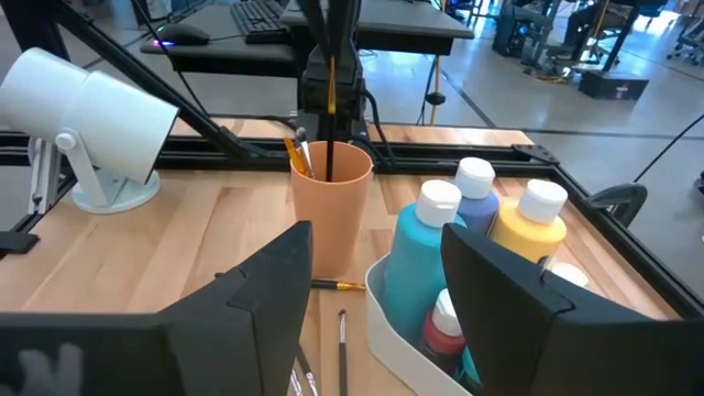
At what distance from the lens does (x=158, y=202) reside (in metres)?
0.465

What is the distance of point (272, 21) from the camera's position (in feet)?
3.117

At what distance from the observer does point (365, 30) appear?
0.822m

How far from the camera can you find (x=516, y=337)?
6.8cm

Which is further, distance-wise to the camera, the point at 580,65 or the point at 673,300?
the point at 580,65

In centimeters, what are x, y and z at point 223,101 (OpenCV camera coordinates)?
(-97.8, -76.7, 278.0)

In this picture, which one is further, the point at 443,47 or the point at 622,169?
the point at 622,169

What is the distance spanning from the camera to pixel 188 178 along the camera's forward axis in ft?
1.683

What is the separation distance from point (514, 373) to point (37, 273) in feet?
1.501

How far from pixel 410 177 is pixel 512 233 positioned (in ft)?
1.016

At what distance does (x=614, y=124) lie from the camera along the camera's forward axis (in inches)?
121.38

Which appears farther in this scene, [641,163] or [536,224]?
[641,163]

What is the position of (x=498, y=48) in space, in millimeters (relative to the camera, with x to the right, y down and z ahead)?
(1977, -1992, 4673)

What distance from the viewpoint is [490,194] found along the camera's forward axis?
28.0cm

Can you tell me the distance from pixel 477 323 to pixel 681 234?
99.46 inches

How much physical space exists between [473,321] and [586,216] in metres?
0.526

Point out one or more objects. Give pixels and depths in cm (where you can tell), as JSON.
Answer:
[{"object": "cup", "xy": [329, 204], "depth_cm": 31.7}, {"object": "thin brush", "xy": [331, 105]}]

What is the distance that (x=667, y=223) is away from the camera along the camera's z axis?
195.9 cm
